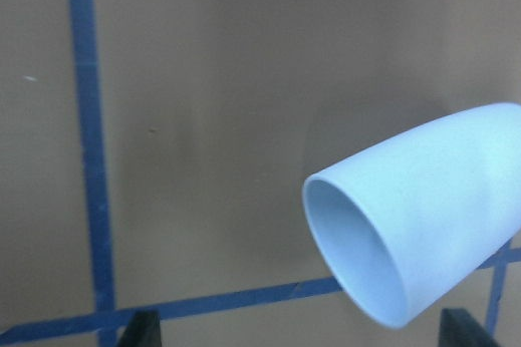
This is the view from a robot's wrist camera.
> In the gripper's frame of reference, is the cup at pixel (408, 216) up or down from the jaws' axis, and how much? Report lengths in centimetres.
3.2cm up.
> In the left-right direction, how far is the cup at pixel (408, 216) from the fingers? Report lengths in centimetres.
4.2cm right.
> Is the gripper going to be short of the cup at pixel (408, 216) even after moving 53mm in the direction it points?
No.
